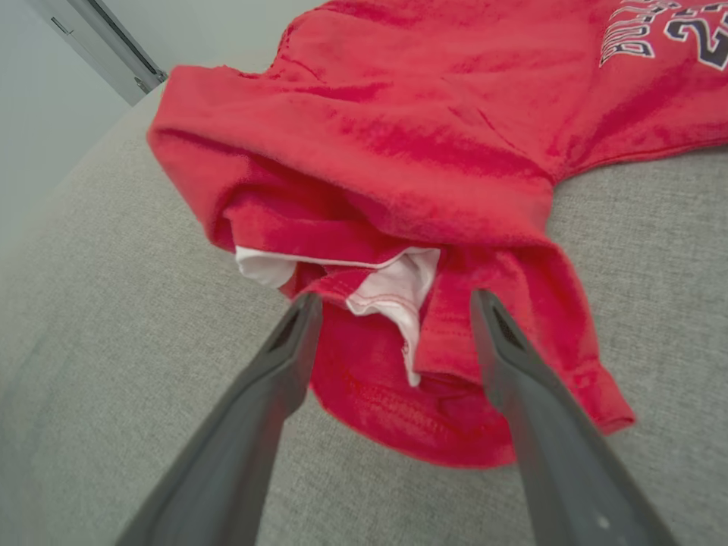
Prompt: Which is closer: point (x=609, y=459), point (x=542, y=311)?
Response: The closer one is point (x=609, y=459).

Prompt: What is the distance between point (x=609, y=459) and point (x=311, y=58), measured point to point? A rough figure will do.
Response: Looks like 20 cm.

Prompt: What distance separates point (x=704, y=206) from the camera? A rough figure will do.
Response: It's about 13 cm away.

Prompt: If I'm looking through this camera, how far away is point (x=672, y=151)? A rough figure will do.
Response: I'd say 15 cm.

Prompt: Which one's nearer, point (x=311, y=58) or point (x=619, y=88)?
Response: Point (x=619, y=88) is nearer.

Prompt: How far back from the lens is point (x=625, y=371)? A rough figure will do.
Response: Roughly 12 cm from the viewpoint.

